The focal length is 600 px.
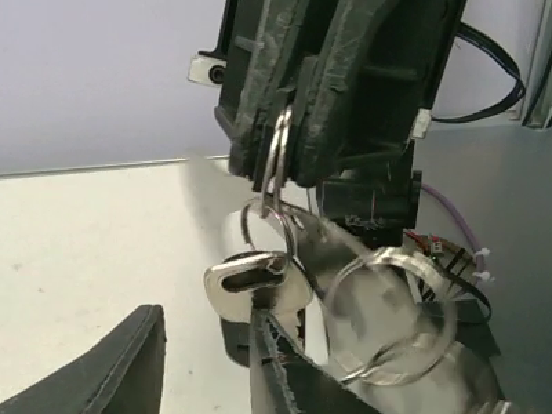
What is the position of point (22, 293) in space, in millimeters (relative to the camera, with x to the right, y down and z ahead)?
(-259, 88, 586)

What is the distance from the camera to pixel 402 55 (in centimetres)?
17.6

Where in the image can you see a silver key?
(251, 279)

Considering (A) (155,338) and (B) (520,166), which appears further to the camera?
(B) (520,166)

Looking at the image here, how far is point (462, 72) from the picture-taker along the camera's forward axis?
78.6cm

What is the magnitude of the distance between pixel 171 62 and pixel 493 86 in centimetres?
41.2

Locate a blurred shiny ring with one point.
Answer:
(389,315)

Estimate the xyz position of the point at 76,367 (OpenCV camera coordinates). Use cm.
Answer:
(-3.4, 2.7, 9.7)

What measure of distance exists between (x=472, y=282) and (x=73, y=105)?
21.63 inches

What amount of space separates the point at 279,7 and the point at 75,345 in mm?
462

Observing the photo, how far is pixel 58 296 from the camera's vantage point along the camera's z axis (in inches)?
22.86

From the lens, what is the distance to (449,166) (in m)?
0.73

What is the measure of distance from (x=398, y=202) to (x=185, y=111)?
0.42 meters

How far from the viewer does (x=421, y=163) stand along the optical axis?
2.423 feet

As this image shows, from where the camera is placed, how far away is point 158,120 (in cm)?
81.3

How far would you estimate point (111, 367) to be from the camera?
96 millimetres

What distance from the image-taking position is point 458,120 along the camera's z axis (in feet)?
2.62

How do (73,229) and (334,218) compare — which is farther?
(73,229)
